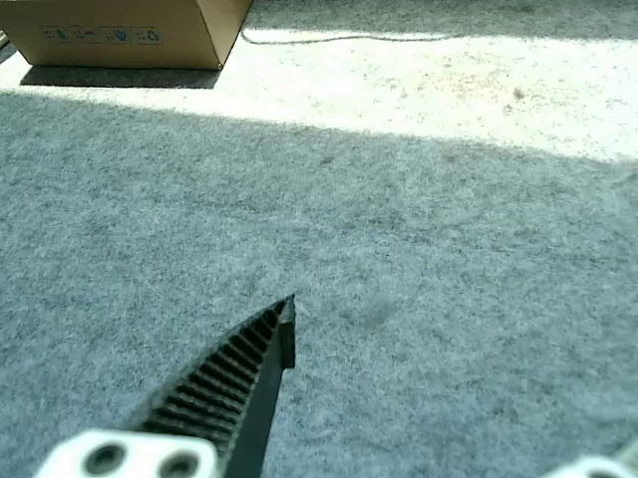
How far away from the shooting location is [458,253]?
200 mm

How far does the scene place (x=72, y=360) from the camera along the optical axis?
7.70 inches

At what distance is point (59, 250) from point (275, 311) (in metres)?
0.162

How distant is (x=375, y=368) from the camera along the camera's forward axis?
17.7cm

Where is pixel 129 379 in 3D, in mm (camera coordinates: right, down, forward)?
(-79, 58, 188)

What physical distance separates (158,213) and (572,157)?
21.0 cm

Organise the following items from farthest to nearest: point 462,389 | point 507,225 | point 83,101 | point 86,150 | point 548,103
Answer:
point 83,101 → point 86,150 → point 548,103 → point 507,225 → point 462,389

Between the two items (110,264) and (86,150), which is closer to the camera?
(110,264)

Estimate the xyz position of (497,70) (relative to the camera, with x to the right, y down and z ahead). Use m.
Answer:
(0.103, -0.098, 0.262)

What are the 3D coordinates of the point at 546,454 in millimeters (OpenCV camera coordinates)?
(78, 74, 154)

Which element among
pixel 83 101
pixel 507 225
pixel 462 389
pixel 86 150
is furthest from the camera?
pixel 83 101

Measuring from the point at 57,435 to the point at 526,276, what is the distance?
20.2 cm

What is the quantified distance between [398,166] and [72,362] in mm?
177

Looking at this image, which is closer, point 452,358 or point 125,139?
point 452,358

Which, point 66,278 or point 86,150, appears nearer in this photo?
point 66,278

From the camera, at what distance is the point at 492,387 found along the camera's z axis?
0.551 ft

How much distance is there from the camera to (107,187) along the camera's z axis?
0.249 metres

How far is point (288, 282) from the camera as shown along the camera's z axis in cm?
20.3

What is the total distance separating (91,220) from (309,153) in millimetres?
120

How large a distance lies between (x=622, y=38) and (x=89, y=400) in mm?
339

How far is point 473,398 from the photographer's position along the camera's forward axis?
0.167 m

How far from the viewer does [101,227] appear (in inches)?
9.20

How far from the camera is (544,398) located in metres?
0.164
